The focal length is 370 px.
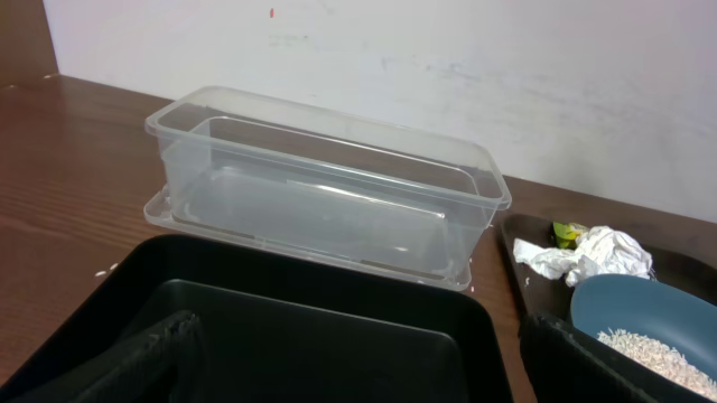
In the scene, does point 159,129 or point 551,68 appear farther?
point 551,68

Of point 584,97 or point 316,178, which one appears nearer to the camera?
point 316,178

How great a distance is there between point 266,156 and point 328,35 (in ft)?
1.027

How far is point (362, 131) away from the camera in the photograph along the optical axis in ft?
1.342

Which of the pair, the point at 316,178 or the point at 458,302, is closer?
the point at 458,302

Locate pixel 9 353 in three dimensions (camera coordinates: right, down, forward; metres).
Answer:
(-0.220, 0.094, 0.225)

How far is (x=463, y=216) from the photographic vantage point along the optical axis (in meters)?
0.318

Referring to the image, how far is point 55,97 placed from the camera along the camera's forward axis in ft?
1.727

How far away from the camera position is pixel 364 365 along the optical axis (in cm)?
26.4

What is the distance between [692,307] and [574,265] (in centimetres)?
9.9

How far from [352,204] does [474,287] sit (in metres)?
0.150

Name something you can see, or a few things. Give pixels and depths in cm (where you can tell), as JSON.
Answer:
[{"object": "clear tub", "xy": [325, 178]}, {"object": "black tray", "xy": [314, 325], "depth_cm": 28.5}]

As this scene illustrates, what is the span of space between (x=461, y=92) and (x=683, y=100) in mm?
327

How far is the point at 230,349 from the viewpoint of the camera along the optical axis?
0.253 m

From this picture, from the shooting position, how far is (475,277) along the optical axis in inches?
14.74

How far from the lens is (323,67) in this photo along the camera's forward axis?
0.556 meters

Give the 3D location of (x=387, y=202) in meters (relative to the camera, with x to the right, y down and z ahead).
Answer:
(0.022, 0.000, 0.320)

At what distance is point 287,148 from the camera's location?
1.386 ft
